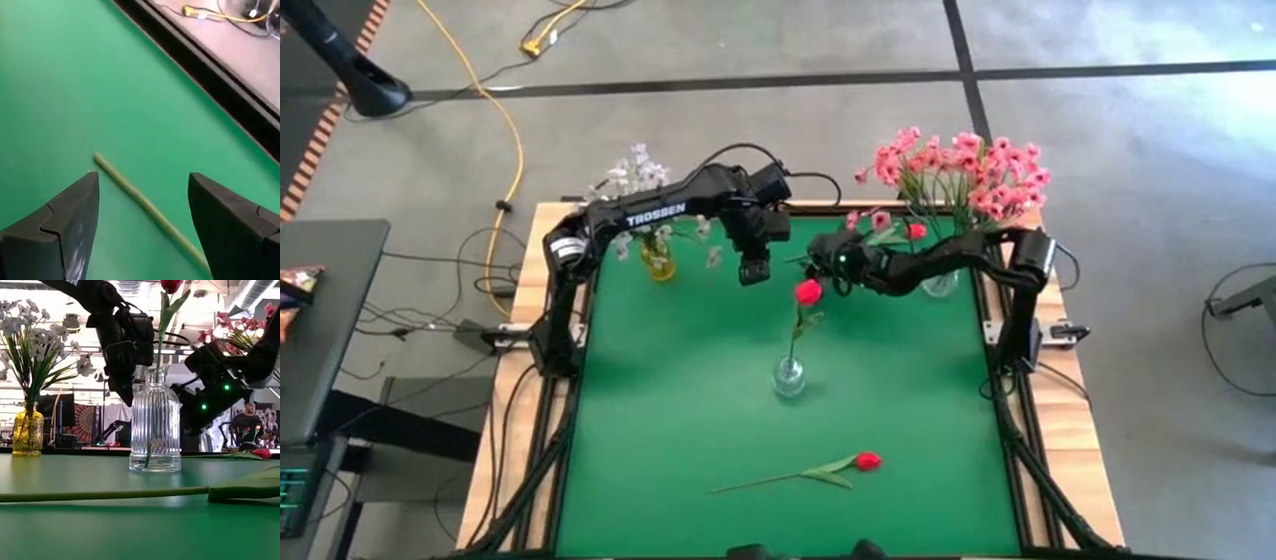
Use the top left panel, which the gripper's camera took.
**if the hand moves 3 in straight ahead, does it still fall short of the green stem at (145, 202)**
no

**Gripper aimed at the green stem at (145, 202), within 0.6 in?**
no

